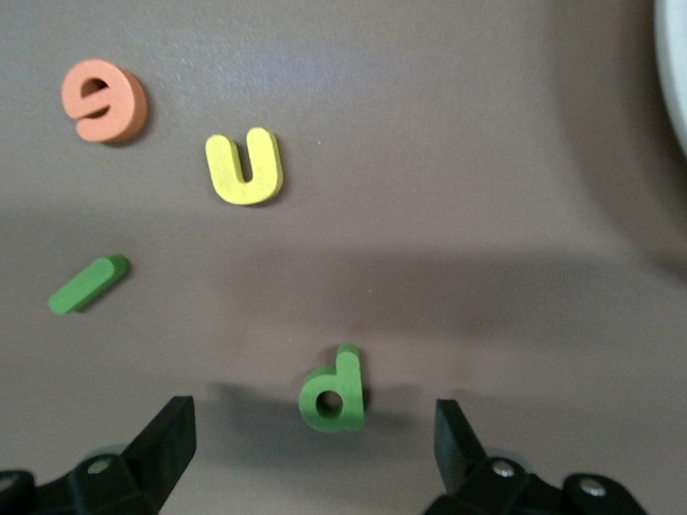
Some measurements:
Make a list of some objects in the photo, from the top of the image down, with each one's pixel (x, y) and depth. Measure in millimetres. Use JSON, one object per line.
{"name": "yellow letter u", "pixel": [228, 179], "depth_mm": 142}
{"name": "green letter d", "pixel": [345, 379], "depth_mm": 152}

